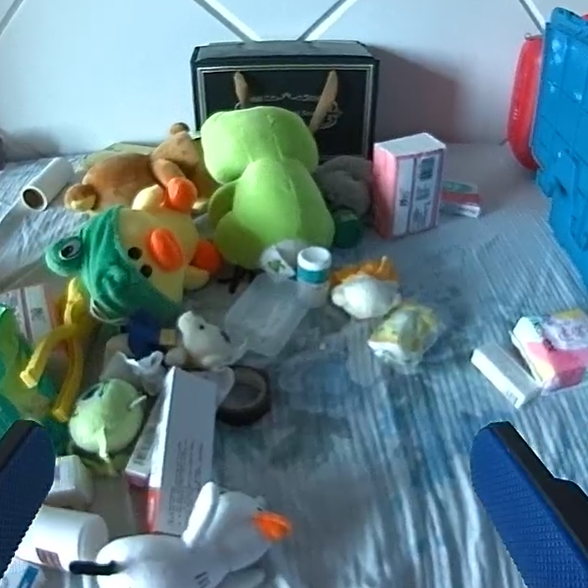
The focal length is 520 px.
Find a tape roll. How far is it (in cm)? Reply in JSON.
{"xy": [245, 392], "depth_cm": 43.6}
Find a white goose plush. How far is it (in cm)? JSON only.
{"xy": [181, 556], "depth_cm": 28.1}
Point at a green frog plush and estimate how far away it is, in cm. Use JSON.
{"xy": [266, 189], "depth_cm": 54.3}
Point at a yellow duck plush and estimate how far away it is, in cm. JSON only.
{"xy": [149, 257], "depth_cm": 47.4}
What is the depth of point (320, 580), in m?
0.31
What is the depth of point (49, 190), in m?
0.73
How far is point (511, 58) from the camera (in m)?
0.82
